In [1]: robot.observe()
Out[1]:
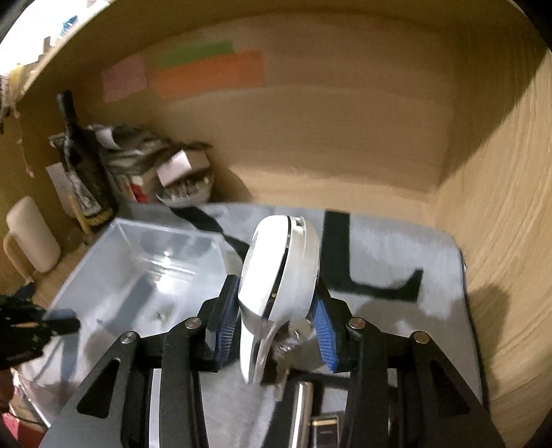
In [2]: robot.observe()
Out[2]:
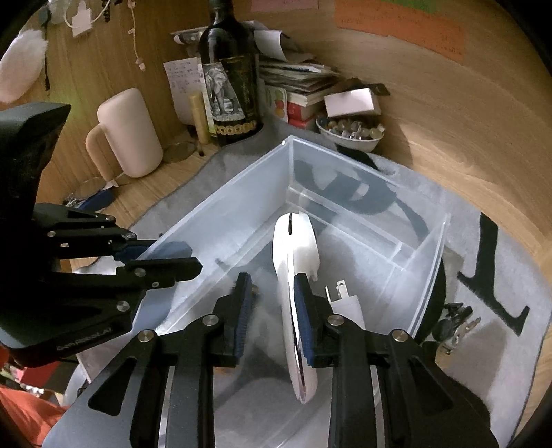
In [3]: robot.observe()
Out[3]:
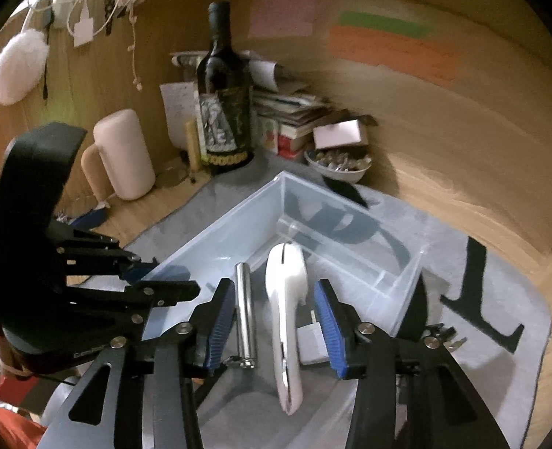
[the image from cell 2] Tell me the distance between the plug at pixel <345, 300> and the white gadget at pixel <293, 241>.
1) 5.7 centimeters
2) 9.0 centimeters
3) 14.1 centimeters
1) 5.7 centimeters
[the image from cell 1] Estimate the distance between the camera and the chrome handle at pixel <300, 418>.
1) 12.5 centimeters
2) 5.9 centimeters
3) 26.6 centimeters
1) 12.5 centimeters
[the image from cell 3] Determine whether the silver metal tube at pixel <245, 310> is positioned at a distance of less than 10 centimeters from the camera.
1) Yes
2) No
2) No
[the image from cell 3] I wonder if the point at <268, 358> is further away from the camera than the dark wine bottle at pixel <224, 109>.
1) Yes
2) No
2) No
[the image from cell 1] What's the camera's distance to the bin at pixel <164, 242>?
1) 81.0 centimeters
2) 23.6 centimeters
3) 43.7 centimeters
2) 23.6 centimeters
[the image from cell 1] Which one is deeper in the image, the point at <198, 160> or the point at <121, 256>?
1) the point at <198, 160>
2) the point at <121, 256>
1) the point at <198, 160>
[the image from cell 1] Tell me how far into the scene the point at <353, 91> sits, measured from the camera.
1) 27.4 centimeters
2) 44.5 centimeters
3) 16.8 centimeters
1) 27.4 centimeters
